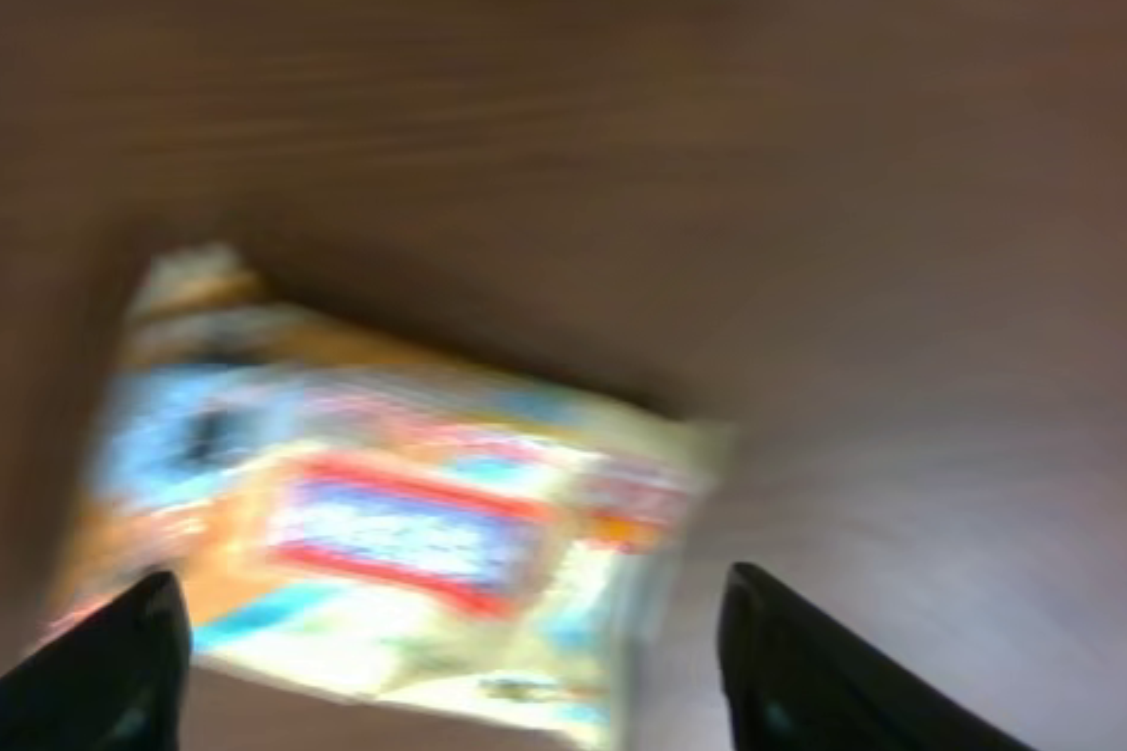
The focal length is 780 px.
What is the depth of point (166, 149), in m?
0.267
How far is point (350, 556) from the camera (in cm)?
25.3
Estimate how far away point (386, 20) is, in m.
0.275
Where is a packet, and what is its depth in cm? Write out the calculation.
Location: (405, 510)
Edge pixels: (335, 696), (432, 353)
Size in pixels = sqrt((432 - 335)^2 + (696 - 353)^2) = 356 px
Real size ≈ 12.3 cm
Distance from the camera = focal length * real size / size in pixels = 780 * 12.3 / 356 = 26.9 cm
